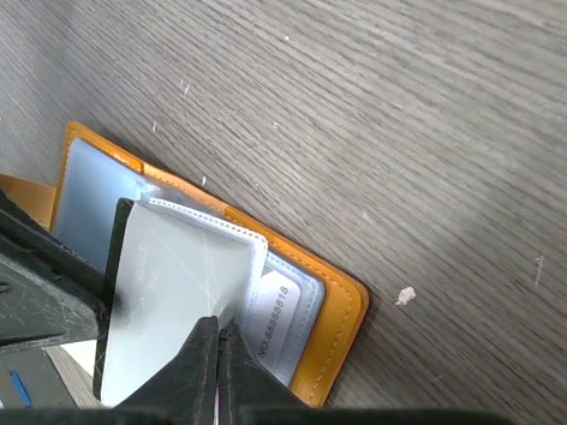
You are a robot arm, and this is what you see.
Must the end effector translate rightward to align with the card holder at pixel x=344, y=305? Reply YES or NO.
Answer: YES
